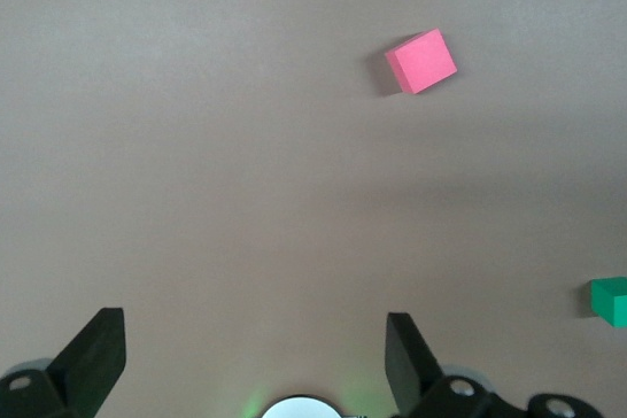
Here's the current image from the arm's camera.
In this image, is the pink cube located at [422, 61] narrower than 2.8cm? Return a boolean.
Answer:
False
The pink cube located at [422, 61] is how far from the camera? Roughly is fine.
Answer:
Roughly 54cm.
